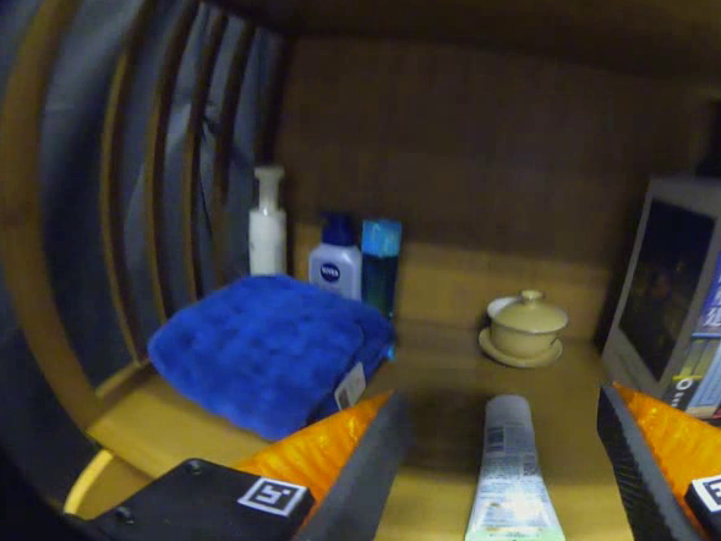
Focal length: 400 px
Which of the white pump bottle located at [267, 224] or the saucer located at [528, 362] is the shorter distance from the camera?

The saucer.

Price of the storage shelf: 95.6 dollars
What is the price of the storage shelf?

The storage shelf costs 95.6 dollars.

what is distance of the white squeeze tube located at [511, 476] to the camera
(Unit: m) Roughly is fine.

Its depth is about 0.22 m.

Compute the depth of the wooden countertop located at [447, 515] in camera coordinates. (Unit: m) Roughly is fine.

0.22 m from the camera.

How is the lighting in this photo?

The lighting is dim, with the back of the shelf in shadow.

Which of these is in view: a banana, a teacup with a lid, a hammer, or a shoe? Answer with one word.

Teacup

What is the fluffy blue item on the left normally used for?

Drying off

